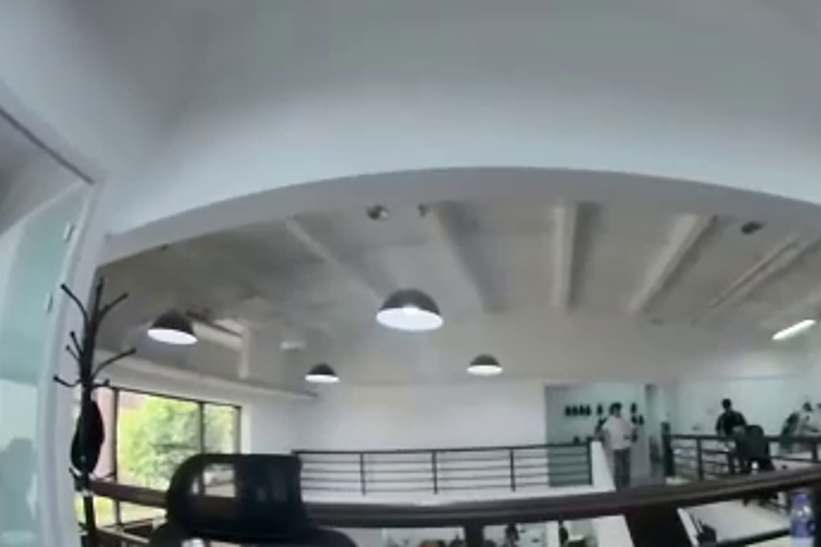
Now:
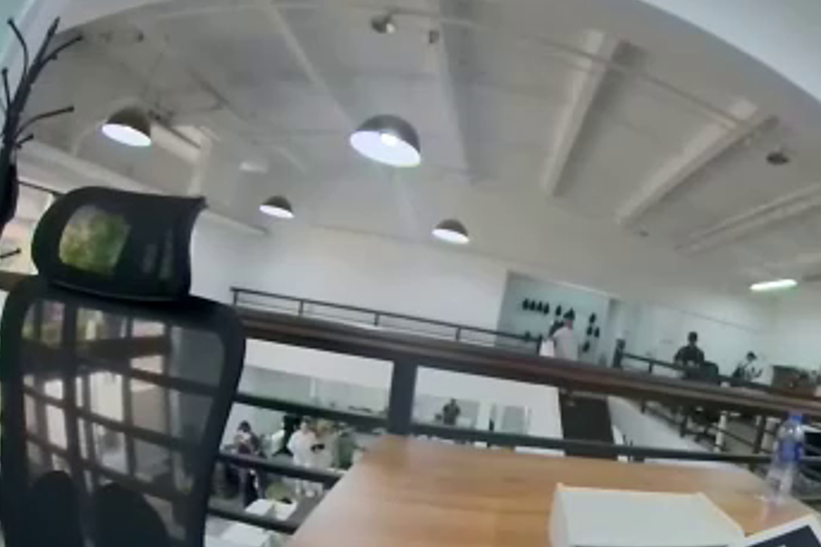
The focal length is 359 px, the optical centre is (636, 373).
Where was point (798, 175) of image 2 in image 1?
[776, 233]
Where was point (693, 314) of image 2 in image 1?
[727, 378]
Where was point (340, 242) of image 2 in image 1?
[387, 394]
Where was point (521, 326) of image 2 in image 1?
[568, 432]
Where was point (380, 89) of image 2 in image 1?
[388, 257]
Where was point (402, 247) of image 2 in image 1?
[444, 387]
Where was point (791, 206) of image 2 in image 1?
[783, 256]
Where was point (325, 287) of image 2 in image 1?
[381, 438]
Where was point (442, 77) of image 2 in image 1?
[442, 237]
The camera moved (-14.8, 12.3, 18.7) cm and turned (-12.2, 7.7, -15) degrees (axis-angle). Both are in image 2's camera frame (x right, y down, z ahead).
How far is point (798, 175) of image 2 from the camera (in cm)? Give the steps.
Same point in image 1: (776, 233)
Lens distortion: too large to triangulate
Depth ≈ 370.4 cm
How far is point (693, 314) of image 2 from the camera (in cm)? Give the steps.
Same point in image 1: (727, 378)
Lens distortion: small
Corrected for the turn = (727, 378) rotated by (12.2, -7.7, 15) degrees = (684, 319)
Shift in x = 684 − 693 = -9 px, too small to triangulate
Depth ≈ 631.8 cm
